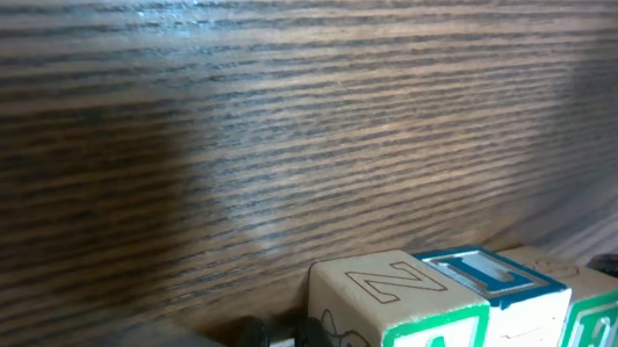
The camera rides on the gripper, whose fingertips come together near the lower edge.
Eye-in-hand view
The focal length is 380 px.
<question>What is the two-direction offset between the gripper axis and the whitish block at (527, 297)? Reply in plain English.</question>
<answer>6.1 centimetres to the right and 1.3 centimetres up, roughly.</answer>
